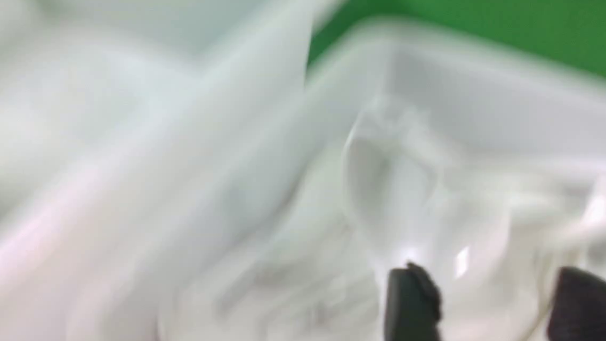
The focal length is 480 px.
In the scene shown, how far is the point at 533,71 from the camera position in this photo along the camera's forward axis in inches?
12.59

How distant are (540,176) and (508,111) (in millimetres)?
48

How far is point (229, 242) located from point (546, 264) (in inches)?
6.97

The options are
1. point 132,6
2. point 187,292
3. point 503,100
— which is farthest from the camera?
point 132,6

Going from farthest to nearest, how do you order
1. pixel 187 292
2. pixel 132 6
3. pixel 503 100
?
pixel 132 6, pixel 503 100, pixel 187 292

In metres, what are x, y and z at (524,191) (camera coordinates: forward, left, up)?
(0.306, -0.140, -0.013)

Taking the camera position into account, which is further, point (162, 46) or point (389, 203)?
point (162, 46)

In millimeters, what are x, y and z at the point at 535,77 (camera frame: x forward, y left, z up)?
(318, -152, 61)

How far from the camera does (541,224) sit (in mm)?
269

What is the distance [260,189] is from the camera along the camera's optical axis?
0.29m

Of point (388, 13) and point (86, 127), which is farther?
point (86, 127)

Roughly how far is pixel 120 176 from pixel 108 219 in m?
0.02

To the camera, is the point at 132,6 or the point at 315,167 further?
the point at 132,6

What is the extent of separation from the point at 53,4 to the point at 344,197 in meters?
0.40

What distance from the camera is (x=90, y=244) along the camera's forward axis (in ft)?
0.69

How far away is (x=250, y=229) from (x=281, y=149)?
0.05 meters

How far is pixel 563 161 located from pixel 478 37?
106mm

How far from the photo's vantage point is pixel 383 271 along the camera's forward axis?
0.27 meters

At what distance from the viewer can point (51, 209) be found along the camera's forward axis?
0.639ft

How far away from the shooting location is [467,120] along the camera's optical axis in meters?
0.34

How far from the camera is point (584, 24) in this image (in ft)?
1.00

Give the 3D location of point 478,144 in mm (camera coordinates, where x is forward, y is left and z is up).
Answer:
(349, -127, 19)

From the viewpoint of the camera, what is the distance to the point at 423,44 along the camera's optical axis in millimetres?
347
